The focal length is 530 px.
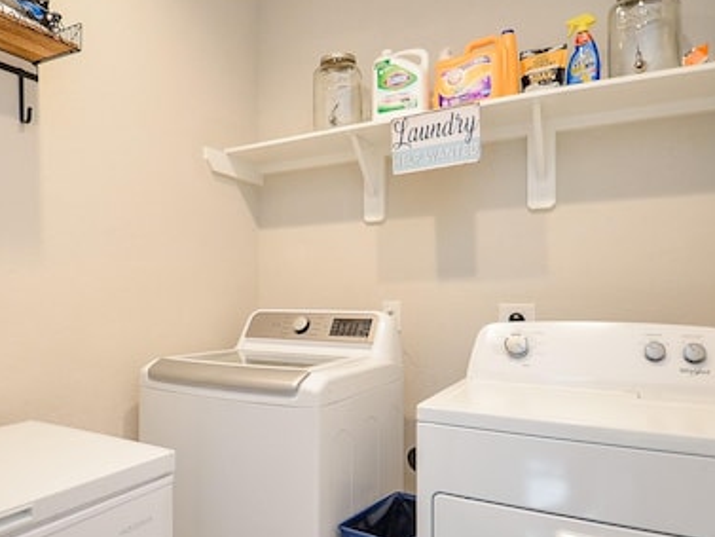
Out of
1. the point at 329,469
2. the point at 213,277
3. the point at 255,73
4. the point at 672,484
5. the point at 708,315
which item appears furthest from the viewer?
the point at 255,73

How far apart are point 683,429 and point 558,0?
1.45 m

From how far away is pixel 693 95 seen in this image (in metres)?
1.67

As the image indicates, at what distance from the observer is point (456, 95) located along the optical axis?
1.75m

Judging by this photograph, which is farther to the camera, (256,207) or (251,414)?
(256,207)

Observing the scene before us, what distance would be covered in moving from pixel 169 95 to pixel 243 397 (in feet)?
3.70

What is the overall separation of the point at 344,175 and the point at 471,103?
62cm

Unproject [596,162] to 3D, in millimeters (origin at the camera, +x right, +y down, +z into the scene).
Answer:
(726, -321, 1814)

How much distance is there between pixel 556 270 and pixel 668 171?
0.40 metres

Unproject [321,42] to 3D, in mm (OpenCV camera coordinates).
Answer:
(-169, -921, 2266)

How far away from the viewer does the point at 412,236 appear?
2012mm

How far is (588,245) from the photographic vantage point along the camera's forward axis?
1.79 metres

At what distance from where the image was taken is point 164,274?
1739 millimetres

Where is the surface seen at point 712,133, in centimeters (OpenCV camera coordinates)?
(99, -37, 171)

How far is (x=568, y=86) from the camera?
5.28ft

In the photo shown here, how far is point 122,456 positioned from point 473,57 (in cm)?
152

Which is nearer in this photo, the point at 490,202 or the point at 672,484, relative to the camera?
the point at 672,484

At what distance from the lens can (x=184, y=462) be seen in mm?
1370

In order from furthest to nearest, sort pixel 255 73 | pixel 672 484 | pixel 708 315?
pixel 255 73 > pixel 708 315 > pixel 672 484

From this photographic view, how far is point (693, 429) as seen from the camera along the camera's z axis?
1.01 m

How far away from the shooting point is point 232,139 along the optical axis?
215 centimetres

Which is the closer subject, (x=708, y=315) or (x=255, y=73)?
(x=708, y=315)

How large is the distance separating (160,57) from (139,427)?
1239 mm
